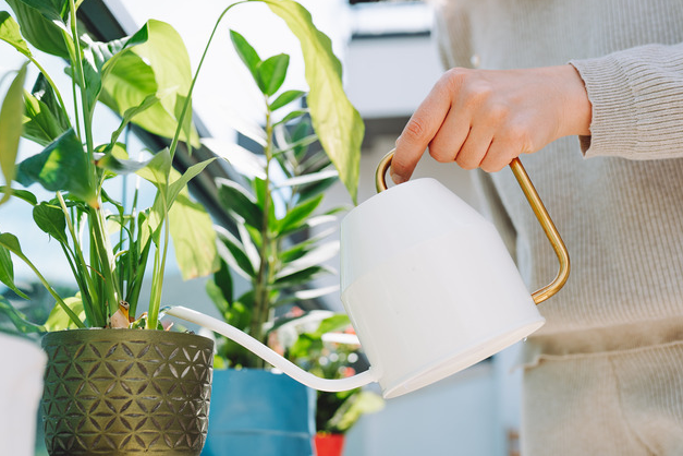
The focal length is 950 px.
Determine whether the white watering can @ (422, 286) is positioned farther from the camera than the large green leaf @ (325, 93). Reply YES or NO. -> NO.
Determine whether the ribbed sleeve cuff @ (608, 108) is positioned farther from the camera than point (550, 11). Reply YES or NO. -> NO.
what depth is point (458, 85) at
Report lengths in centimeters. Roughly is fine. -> 83 cm.
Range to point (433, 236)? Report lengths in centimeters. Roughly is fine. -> 75 cm.
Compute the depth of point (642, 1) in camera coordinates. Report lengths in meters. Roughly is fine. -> 1.11 m.
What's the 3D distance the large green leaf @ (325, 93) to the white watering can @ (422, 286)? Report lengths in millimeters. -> 271 mm.
